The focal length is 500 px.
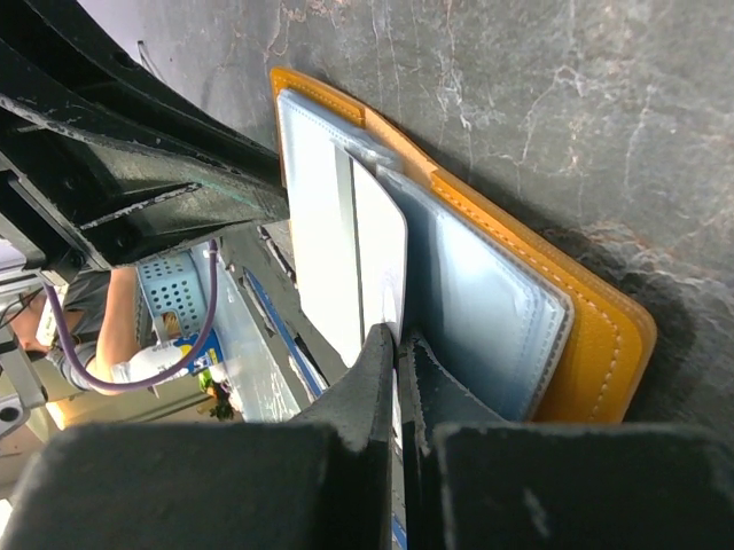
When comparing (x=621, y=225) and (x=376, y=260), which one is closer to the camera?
(x=621, y=225)

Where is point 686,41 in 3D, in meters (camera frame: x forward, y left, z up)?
(0.060, -0.041, 0.030)

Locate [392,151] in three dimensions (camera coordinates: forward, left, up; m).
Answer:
(0.128, -0.007, 0.032)

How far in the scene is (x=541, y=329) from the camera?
85mm

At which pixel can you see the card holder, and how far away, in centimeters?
(596, 337), 7.8 centimeters

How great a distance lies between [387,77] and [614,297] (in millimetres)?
83

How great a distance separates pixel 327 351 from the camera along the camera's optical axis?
10.24 inches

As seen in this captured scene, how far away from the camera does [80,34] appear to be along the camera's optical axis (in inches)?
7.39

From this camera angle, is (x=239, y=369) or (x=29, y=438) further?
(x=29, y=438)

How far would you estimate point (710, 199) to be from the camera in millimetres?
62

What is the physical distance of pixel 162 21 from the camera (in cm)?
44.9

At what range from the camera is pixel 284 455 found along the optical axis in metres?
0.033

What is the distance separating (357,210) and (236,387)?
705 mm

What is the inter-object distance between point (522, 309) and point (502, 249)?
13 millimetres

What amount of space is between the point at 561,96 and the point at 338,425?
64 millimetres

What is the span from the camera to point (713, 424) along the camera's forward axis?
0.230 feet

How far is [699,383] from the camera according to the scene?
7.1 centimetres

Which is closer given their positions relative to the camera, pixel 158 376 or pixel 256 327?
pixel 256 327
